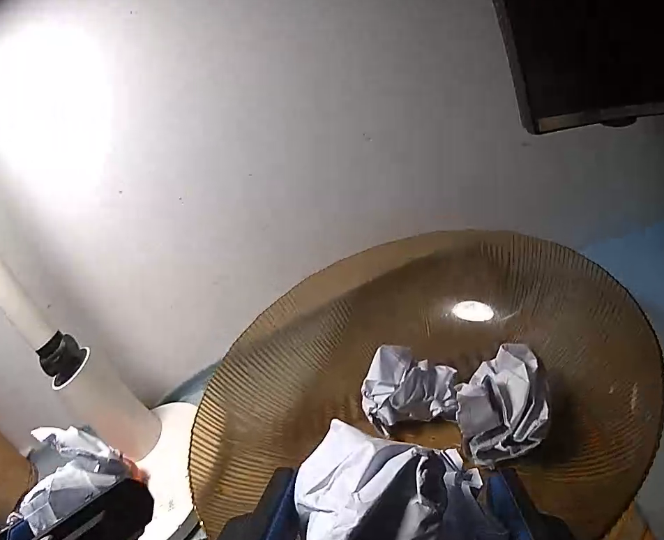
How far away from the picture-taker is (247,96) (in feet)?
0.941

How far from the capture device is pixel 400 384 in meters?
0.243

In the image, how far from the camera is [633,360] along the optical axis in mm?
175

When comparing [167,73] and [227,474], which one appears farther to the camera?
[167,73]

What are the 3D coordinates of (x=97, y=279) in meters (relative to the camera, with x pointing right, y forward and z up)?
(-0.203, 0.336, 0.002)

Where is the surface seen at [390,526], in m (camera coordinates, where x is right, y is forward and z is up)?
(0.012, 0.083, -0.057)

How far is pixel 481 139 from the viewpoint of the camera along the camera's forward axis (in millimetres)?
311

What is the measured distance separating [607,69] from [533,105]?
0.049 meters

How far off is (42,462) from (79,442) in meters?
0.423

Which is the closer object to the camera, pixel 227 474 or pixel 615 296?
pixel 615 296

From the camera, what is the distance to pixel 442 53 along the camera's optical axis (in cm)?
27.9

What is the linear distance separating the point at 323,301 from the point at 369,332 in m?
0.044

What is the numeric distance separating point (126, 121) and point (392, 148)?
19.9 cm

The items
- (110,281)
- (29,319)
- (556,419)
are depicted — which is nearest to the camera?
(556,419)

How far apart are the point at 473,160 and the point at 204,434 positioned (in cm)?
27.5

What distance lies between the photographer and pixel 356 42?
27.4 centimetres

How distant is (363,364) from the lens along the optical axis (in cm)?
32.2

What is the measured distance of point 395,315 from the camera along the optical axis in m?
0.335

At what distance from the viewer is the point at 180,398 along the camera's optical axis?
0.391 m

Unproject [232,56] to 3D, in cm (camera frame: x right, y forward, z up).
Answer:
(-7.2, 27.2, 15.2)

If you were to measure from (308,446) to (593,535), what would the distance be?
202 millimetres

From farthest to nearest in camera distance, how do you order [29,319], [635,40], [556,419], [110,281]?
[110,281], [29,319], [556,419], [635,40]

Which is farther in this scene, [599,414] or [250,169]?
[250,169]
